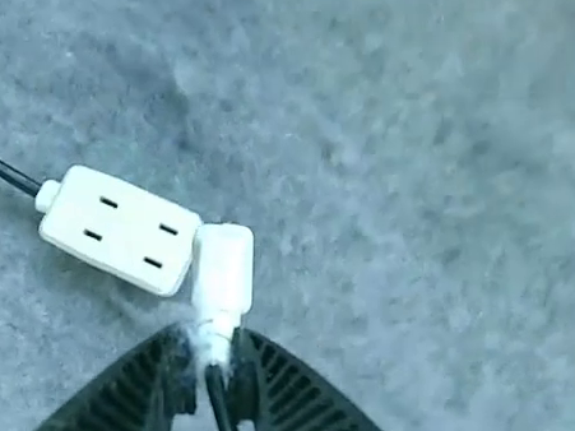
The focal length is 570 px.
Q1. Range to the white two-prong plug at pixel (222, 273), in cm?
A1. 12.8

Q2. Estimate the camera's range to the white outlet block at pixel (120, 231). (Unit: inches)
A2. 7.4

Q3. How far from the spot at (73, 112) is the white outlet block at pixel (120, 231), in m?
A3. 0.057

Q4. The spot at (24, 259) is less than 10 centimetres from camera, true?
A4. No.

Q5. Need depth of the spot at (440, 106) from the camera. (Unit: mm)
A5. 217

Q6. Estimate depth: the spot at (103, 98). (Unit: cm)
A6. 21.5

